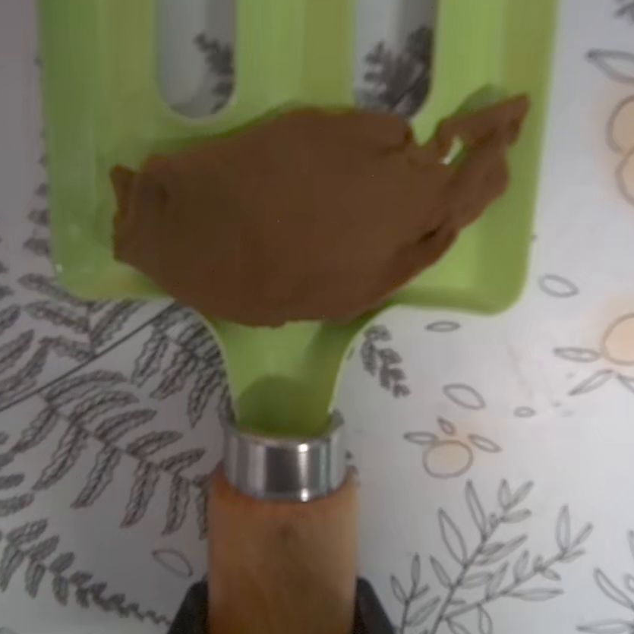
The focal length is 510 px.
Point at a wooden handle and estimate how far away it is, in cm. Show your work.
Pixel: (282, 550)
Edges: (208, 620), (352, 622)
Size in the image = √((352 - 208)² + (622 - 620)²) = 144 px
Actual size ≈ 2.2 cm
Depth = focal length · actual size / size in the image = 510 · 2.2 / 144 = 7.8 cm
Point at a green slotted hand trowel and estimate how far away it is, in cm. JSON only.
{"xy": [115, 122], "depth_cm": 7.7}
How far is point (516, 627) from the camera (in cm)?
9.5
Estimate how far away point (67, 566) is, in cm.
10.0
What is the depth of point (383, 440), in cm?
8.9
